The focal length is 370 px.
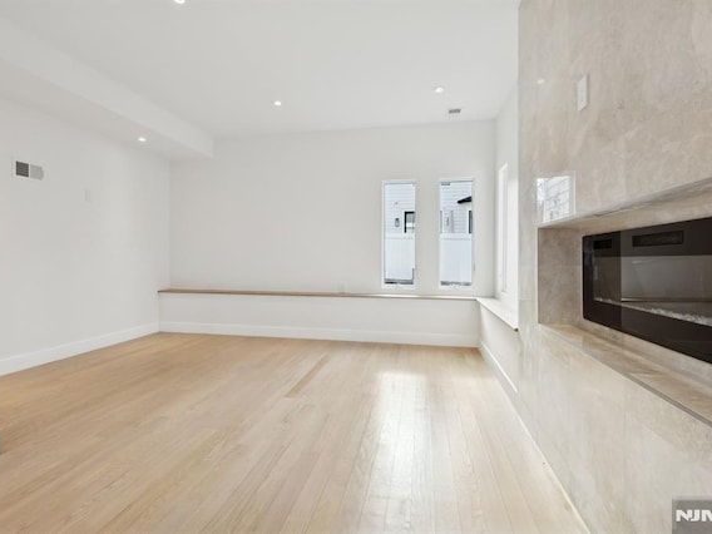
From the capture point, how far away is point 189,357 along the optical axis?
13.8 feet

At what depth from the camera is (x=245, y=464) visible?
78.5 inches

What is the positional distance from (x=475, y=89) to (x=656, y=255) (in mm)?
3253

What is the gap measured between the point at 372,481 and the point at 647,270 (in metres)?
1.55

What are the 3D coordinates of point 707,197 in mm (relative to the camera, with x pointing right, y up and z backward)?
(1013, 200, -1068)

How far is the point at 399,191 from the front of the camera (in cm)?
529

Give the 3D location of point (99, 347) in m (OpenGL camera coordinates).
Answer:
(-3.27, -1.03, -4.61)

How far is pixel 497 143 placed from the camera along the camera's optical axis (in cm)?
482

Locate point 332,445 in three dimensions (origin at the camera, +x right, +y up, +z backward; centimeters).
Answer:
(-14, -108, -221)

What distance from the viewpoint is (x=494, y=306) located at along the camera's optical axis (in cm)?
407

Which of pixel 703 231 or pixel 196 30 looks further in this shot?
pixel 196 30

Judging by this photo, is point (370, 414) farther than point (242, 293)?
No

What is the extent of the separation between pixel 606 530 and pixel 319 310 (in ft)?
13.4

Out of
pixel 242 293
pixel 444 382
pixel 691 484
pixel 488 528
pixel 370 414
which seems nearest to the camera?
pixel 691 484

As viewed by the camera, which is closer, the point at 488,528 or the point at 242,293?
the point at 488,528

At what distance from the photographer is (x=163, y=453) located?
210 centimetres

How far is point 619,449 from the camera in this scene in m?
1.31

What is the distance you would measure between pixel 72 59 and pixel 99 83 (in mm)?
317

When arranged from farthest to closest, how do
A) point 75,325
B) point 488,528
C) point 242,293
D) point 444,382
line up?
point 242,293 > point 75,325 > point 444,382 > point 488,528

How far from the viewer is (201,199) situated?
581cm

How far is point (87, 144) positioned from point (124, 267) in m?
1.63

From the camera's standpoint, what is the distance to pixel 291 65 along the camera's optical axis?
138 inches

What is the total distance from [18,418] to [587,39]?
13.5 feet
